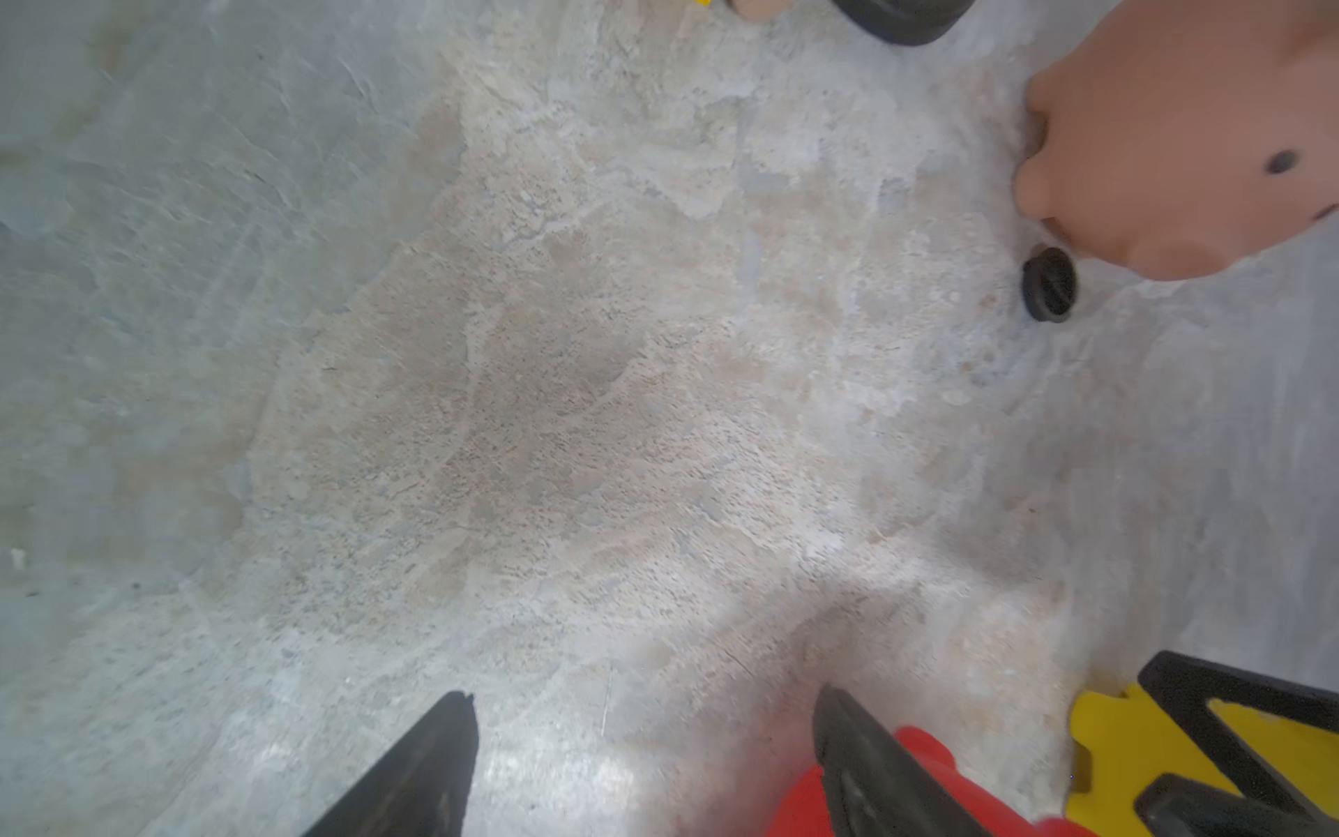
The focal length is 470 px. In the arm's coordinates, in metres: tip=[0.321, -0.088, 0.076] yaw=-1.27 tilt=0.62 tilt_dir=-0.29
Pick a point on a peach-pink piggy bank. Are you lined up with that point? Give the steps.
Peach-pink piggy bank: pixel (1183, 167)
Where the gripper would land if lowered straight down: (578, 610)
Offset right in the image ≈ 0.210 m
Offset up in the image ≈ 0.146 m
Image right, in the arm's axes = (cos(yaw), sin(yaw)) = (cos(-1.27), sin(-1.27)) = (0.296, -0.955)
Image up, in the arm's axes = (-sin(yaw), cos(yaw)) = (0.955, 0.296)
Move = offset right × image right + offset up × image up = 0.210 × (0.296, -0.955) + 0.146 × (0.955, 0.296) = (0.202, -0.157) m
New position = tip + move = (0.321, -0.088) + (0.202, -0.157) = (0.523, -0.245) m
Length of the move = √(0.202² + (-0.157)²) = 0.256 m
Lined up (within 0.02 m)? 0.256 ≥ 0.02, so no
